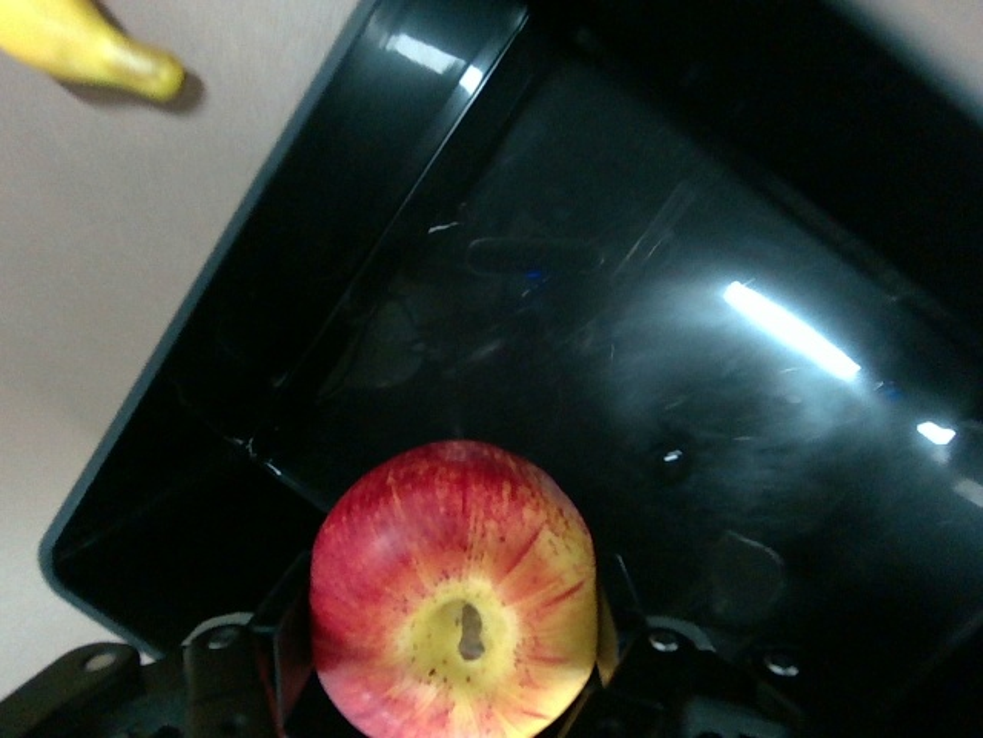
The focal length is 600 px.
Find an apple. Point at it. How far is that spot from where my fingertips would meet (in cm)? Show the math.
Where the fingertips would meet: pixel (459, 601), depth: about 16.4 cm
Apple: pixel (455, 569), depth: about 12.8 cm
Ahead = object depth - fingertip depth = 12.8 - 16.4 = -3.6 cm
Right of the fingertips: about 0.1 cm
Down from the fingertips: about -2.0 cm
Total distance = sqrt(ahead^2 + right^2 + down^2) = sqrt((-3.6)^2 + 0.1^2 + (-2.0)^2) = 4.1 cm
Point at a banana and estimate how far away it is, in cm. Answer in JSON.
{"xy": [59, 37], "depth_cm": 21.4}
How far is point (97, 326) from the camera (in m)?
0.26
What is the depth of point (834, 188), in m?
0.20
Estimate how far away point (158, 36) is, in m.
0.23
